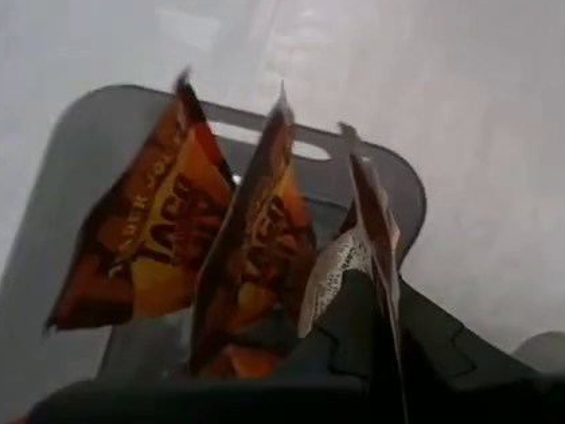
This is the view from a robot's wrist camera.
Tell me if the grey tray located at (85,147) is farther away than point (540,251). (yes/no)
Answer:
no
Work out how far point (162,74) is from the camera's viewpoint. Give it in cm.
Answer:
26.3 cm
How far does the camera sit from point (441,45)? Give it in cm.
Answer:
25.7 cm
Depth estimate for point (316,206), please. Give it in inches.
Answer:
9.5 in
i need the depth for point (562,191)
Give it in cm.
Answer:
23.9 cm
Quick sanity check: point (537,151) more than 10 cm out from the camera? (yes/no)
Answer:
yes
